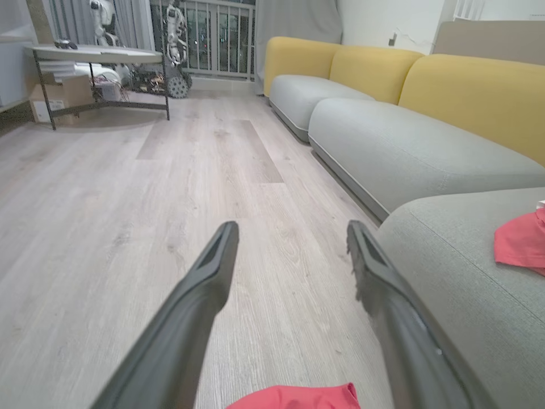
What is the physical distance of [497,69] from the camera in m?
1.112

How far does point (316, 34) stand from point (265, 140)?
2.015 metres

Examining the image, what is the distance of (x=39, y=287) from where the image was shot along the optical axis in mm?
770

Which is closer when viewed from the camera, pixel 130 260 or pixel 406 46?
pixel 130 260

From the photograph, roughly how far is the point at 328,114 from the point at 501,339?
1329 millimetres

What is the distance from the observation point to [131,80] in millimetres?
2934

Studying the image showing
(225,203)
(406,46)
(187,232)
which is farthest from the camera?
(406,46)

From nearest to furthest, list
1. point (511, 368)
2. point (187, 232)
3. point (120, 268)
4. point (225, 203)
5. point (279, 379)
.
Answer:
point (511, 368) → point (279, 379) → point (120, 268) → point (187, 232) → point (225, 203)

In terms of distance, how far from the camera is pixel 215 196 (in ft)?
4.017

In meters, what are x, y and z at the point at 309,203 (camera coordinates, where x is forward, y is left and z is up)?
(1.228, -0.162, 0.006)

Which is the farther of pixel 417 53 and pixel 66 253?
pixel 417 53

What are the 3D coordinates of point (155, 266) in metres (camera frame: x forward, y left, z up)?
(0.858, 0.343, -0.182)

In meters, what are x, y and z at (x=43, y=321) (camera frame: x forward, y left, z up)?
(0.684, 0.533, -0.274)

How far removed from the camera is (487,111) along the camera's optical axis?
3.746ft

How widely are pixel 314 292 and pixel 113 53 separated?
6.209 ft

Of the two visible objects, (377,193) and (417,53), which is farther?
(417,53)

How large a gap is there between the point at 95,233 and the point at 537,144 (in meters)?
1.643

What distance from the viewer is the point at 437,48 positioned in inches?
68.72

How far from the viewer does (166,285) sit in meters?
0.797

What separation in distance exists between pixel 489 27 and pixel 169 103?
8.288 feet

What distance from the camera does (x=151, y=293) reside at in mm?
770

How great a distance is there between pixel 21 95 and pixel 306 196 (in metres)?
1.811

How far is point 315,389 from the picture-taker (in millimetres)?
421
